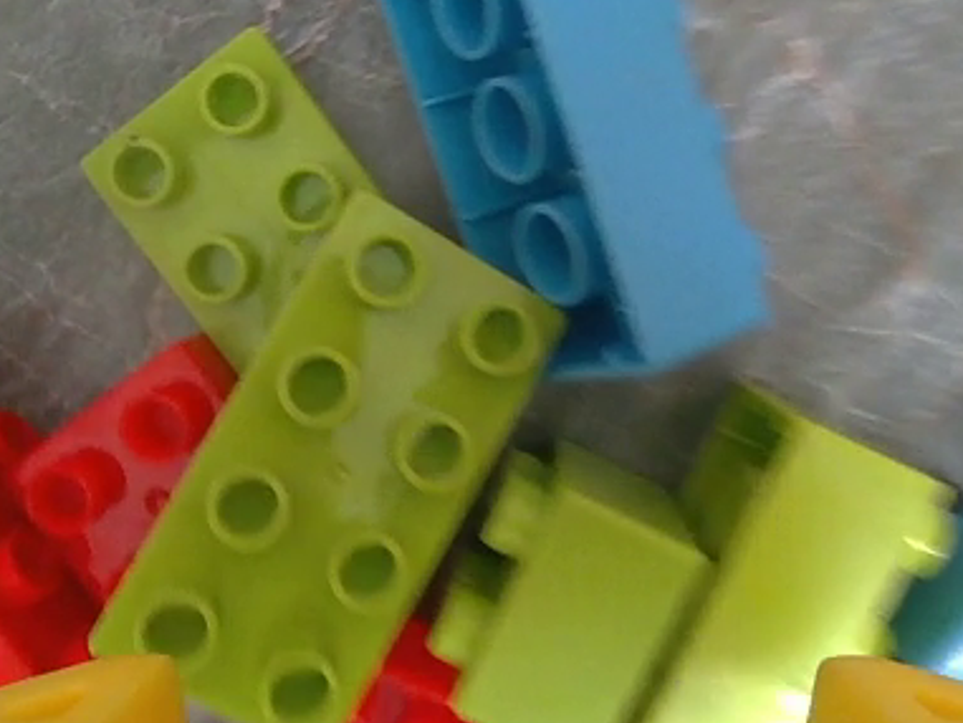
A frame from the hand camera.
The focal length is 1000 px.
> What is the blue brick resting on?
A grey, mottled surface
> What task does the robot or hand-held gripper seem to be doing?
It seems to be reaching down to pick up plastic building bricks from a pile.
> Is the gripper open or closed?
Open
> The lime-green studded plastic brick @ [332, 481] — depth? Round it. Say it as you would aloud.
twelve centimetres
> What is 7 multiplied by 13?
91
